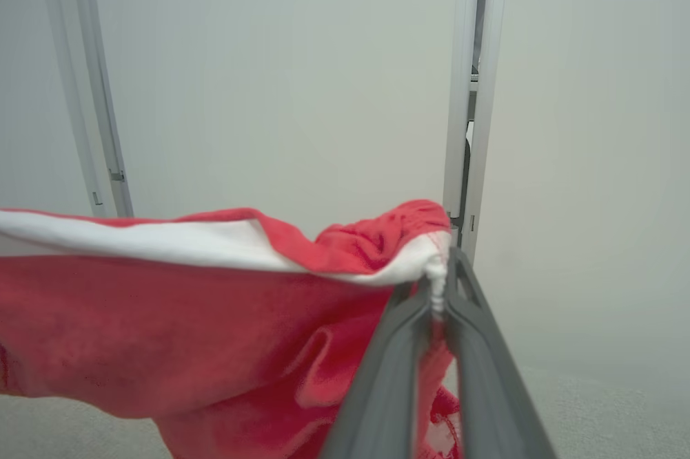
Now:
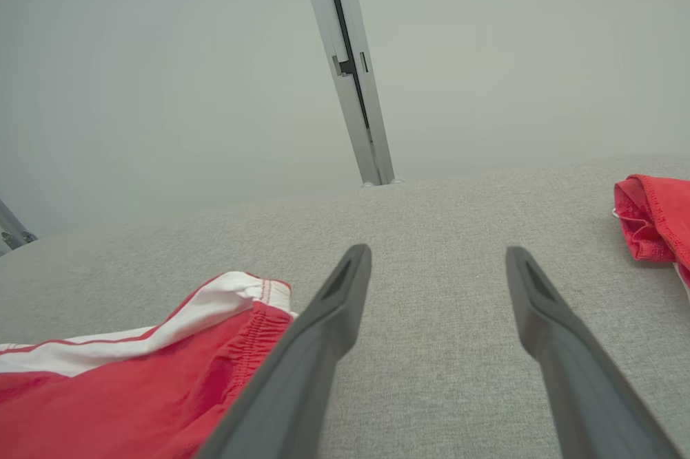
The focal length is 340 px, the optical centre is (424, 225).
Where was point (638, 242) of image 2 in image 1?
out of view
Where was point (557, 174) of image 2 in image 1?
[643, 418]
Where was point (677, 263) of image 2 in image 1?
out of view
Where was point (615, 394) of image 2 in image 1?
on the gripper
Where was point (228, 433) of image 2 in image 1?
on the gripper
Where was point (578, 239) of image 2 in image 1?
out of view
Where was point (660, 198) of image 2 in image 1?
out of view
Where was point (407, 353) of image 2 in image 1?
out of view
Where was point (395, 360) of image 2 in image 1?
out of view
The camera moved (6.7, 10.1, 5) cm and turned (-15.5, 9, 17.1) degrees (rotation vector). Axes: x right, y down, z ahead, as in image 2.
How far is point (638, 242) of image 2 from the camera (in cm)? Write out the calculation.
Same point in image 1: out of view, so can't triangulate
Depth by eye ≈ 25.6 cm
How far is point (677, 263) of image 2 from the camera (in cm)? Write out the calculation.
Same point in image 1: out of view, so can't triangulate
Depth by eye ≈ 24.6 cm
